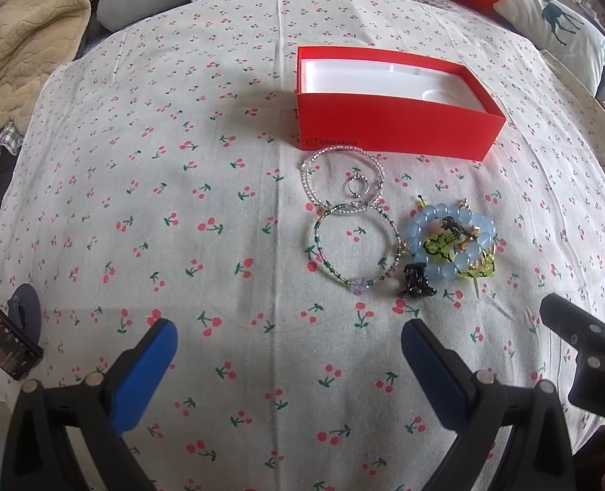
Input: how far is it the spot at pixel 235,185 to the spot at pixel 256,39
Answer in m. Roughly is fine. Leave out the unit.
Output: 0.28
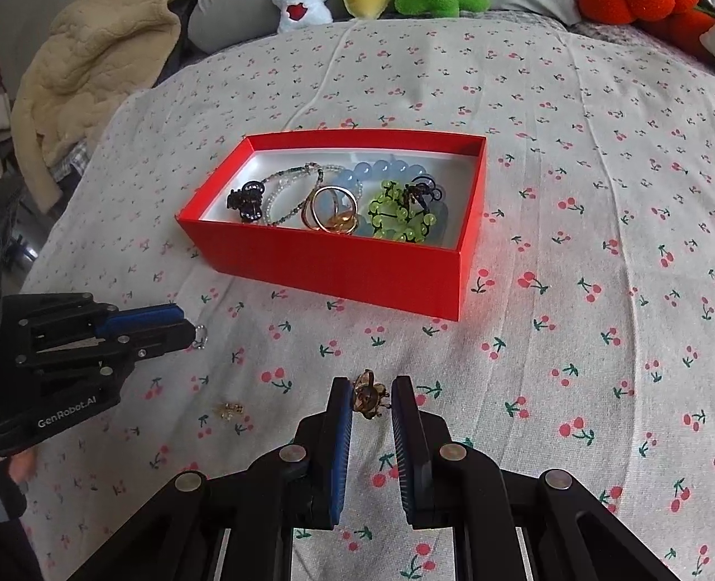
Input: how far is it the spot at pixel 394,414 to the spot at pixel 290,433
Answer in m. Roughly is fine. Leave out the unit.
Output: 0.08
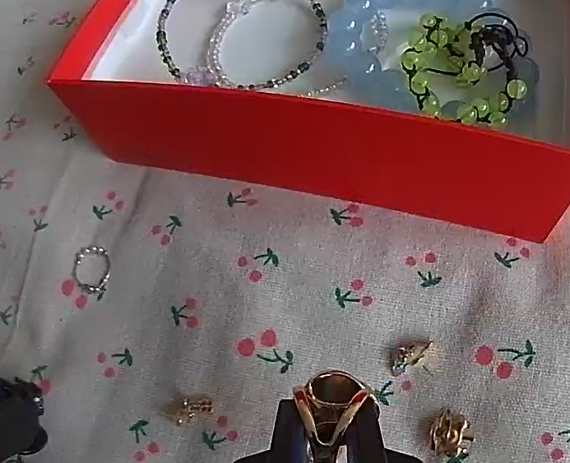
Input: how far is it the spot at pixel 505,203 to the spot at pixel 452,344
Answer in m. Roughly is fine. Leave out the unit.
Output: 0.05
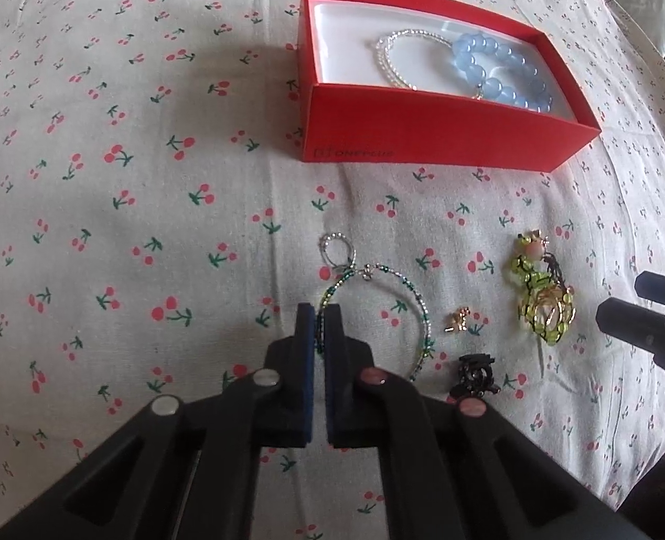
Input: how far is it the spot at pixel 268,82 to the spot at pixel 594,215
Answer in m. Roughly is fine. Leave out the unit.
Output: 0.24
